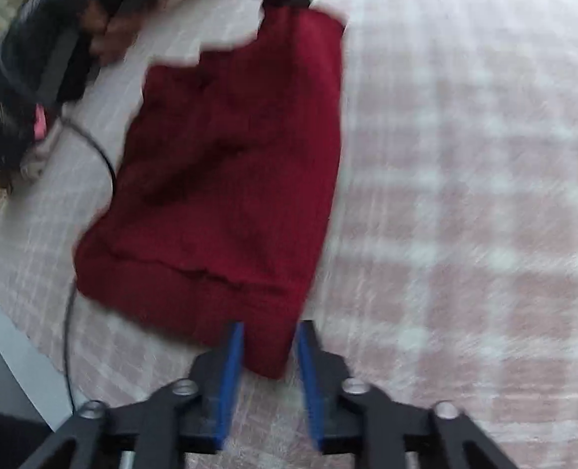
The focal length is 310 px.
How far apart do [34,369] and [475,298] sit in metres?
0.431

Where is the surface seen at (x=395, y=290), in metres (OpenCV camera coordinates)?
(0.057, 0.029, 0.155)

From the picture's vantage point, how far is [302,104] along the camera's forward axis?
0.171m

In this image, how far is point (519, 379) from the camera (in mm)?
110

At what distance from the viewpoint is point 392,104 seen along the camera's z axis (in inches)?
7.76

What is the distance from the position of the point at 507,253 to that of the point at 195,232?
181mm

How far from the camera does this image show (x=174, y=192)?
198 mm

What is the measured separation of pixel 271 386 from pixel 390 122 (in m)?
0.182

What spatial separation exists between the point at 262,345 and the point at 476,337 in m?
0.109

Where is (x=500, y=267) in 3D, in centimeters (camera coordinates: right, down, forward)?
(11.3, 1.6, 13.6)

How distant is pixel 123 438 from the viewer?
2.32 inches

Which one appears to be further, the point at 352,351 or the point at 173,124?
the point at 173,124

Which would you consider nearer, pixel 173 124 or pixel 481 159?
pixel 481 159

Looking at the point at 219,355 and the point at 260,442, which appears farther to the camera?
the point at 260,442

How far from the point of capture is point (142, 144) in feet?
0.732

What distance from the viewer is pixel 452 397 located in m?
0.122

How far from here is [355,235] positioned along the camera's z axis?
0.175m

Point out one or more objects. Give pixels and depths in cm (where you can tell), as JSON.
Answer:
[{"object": "thin black cable", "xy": [102, 155]}, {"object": "dark red knitted garment", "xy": [228, 174]}, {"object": "pink-and-white checked cloth", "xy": [492, 215], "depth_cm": 14.6}]
